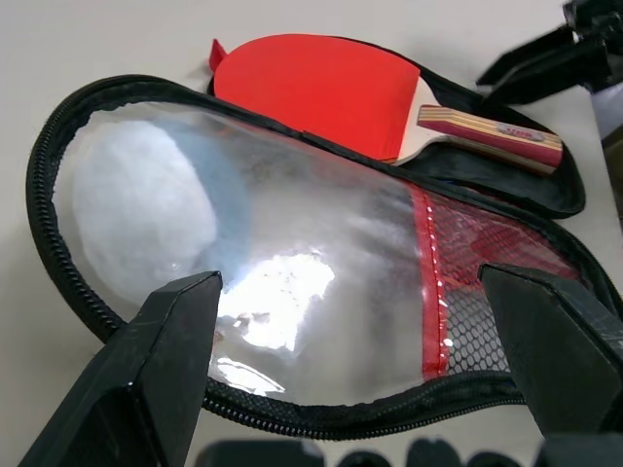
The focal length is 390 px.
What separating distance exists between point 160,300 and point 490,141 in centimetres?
23.2

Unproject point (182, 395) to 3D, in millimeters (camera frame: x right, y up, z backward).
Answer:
(-25, -31, -73)

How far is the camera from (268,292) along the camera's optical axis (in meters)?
0.137

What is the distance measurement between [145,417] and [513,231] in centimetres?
18.2

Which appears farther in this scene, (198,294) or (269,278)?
(269,278)

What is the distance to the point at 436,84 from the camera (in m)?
0.301

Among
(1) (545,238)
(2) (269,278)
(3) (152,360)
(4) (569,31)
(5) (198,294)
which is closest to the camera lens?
(3) (152,360)

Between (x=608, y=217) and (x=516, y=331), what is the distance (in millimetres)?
262

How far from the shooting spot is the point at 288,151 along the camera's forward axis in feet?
0.585

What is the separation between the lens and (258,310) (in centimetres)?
12.8

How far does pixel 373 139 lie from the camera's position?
237 millimetres

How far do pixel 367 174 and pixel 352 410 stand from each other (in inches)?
4.34

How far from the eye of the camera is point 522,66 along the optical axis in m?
0.278

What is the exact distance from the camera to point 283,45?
0.273 metres

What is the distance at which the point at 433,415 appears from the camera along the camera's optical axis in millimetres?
117

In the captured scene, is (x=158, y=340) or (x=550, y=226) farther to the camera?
(x=550, y=226)

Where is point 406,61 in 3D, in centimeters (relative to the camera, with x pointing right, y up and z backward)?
(7.1, 13.1, -28.7)

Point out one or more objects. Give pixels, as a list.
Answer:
- window (321, 253)
